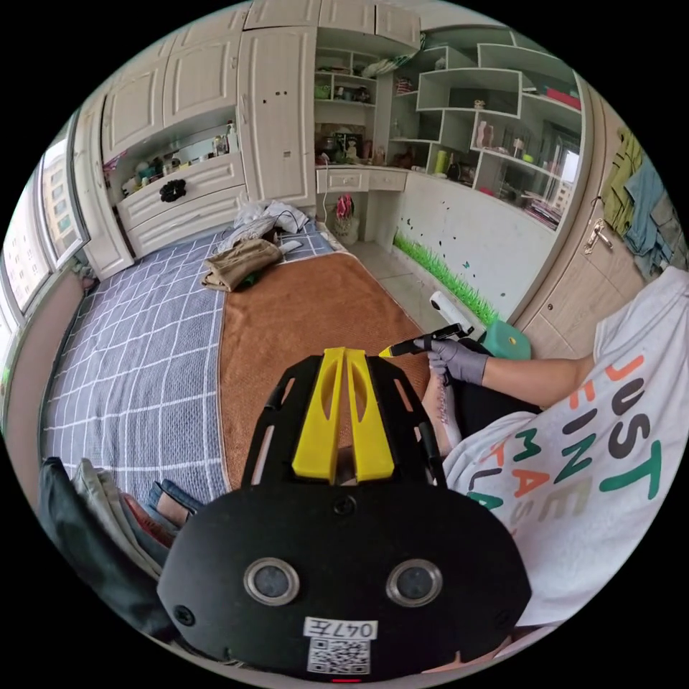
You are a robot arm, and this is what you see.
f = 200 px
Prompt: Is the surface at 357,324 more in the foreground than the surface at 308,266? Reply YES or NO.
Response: YES.

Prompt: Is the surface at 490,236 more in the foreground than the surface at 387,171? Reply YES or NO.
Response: YES.

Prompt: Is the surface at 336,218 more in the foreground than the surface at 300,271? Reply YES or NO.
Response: NO.

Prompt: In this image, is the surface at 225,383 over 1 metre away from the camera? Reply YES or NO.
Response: NO.

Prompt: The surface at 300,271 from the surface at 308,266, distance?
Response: 0.08 metres.

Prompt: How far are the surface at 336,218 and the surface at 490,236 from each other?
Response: 1.86 metres.

